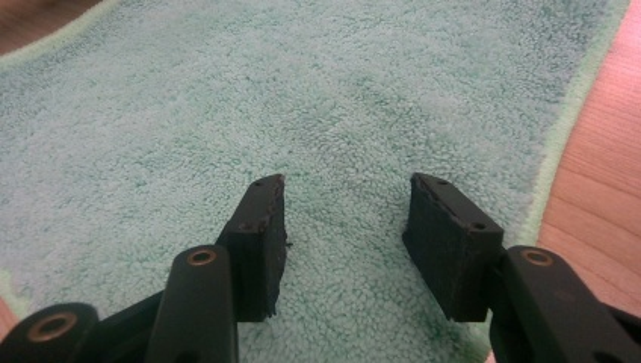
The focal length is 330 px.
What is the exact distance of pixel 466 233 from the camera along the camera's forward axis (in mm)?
63

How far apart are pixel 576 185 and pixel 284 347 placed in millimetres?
109

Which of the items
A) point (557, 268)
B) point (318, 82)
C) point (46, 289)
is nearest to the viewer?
point (557, 268)

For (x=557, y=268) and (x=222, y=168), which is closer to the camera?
(x=557, y=268)

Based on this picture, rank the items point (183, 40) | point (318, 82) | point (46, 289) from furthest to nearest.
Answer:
point (183, 40)
point (318, 82)
point (46, 289)

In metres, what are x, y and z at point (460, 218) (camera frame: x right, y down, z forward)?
(0.029, 0.008, 0.067)

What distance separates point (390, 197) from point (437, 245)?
1.09 inches

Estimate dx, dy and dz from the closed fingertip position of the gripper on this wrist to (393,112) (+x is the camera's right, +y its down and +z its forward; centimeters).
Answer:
(1.8, -3.1, 0.5)

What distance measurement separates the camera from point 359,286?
0.286 ft

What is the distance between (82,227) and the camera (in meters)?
0.107

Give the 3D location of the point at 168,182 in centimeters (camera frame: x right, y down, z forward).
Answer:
(-5.3, 0.0, 11.5)

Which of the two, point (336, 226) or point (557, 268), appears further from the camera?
point (336, 226)

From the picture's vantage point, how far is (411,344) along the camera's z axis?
0.078m

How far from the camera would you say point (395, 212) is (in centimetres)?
9.7

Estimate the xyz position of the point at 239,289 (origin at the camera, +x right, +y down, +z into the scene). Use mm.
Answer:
(-17, 24, 71)

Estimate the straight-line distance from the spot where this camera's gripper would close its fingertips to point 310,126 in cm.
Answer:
3.0

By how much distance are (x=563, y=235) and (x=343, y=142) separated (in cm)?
7.6

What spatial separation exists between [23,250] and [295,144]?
3.70 inches

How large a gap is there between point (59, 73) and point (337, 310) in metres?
0.187

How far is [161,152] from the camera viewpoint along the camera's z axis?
127mm

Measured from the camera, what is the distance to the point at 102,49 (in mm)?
176

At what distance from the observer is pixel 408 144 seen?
0.353 ft

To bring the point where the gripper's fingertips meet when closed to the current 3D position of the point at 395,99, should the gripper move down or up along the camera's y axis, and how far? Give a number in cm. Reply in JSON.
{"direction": "up", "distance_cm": 3.7}

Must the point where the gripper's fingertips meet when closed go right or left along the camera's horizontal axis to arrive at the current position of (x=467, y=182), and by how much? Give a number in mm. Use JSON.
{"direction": "right", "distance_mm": 35}

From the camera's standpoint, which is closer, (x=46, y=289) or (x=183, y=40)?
(x=46, y=289)

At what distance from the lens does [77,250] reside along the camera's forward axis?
0.334 feet

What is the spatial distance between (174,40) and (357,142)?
0.126 m
